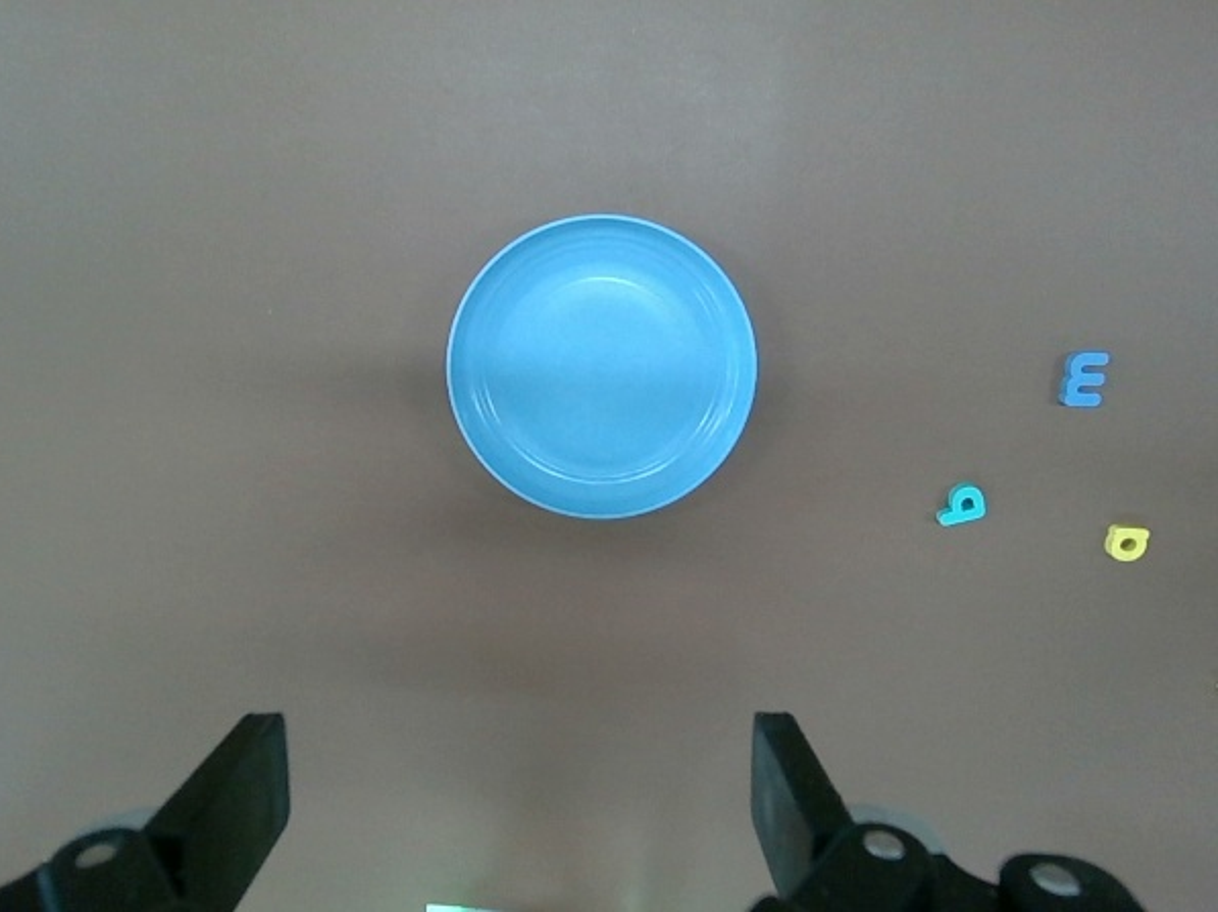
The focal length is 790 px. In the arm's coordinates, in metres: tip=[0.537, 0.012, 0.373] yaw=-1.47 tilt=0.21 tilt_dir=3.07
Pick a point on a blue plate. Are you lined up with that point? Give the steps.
Blue plate: pixel (602, 345)
Where the gripper would land: (574, 362)
Offset right in the image ≈ 0.018 m
Offset up in the image ≈ 0.011 m
Image right, in the arm's axes = (cos(yaw), sin(yaw)) = (cos(-1.47), sin(-1.47)) = (0.101, -0.995)
Image up, in the arm's axes = (-sin(yaw), cos(yaw)) = (0.995, 0.101)
Move = offset right × image right + offset up × image up = 0.018 × (0.101, -0.995) + 0.011 × (0.995, 0.101) = (0.013, -0.017) m
Goal = tip + move = (0.537, 0.012) + (0.013, -0.017) = (0.550, -0.005) m
Distance to move = √(0.013² + (-0.017)²) = 0.021 m
Lined up (within 0.02 m)? 0.021 ≥ 0.02, so no
